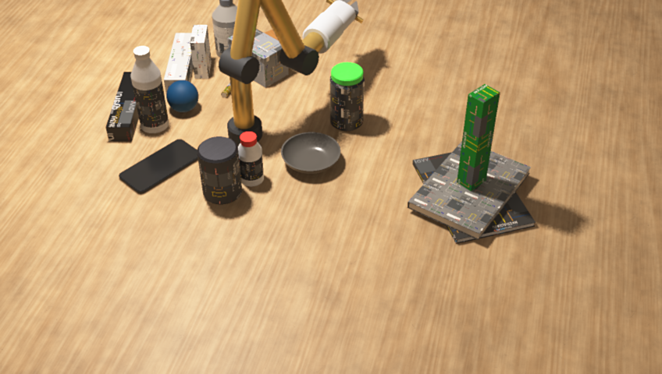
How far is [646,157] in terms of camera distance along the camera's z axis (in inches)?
67.25

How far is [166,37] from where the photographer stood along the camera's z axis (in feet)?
6.657

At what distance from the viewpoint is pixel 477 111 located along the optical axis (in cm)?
148.1

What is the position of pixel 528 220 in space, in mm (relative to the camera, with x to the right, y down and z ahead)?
(356, 60, 1567)

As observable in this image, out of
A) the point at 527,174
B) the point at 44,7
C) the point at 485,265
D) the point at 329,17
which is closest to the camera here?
the point at 485,265

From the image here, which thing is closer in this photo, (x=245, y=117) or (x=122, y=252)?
(x=122, y=252)

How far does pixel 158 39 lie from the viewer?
2.022m

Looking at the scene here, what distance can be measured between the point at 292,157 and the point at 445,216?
0.336 meters

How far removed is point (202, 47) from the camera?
1.851 m

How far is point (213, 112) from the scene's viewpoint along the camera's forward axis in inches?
71.60

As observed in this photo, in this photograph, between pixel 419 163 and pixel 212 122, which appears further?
pixel 212 122

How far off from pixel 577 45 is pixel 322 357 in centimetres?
104.4

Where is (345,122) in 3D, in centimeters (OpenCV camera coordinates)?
(2.9, -13.0, 174.9)

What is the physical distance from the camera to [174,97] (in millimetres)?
1774

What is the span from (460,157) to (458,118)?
249 mm

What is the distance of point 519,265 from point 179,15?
106.4cm

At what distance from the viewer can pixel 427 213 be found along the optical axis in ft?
5.154
